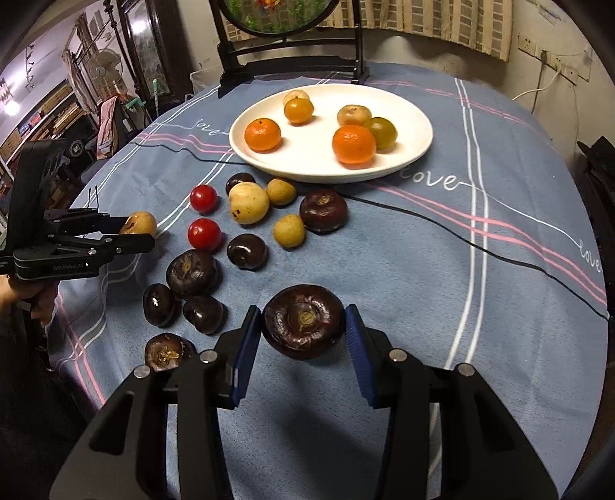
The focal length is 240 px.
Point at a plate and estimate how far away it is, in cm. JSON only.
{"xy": [304, 157], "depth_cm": 25.7}
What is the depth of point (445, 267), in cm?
15.8
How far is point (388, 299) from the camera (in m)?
0.155
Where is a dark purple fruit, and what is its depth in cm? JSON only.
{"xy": [246, 250], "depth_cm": 18.0}
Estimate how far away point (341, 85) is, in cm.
32.0
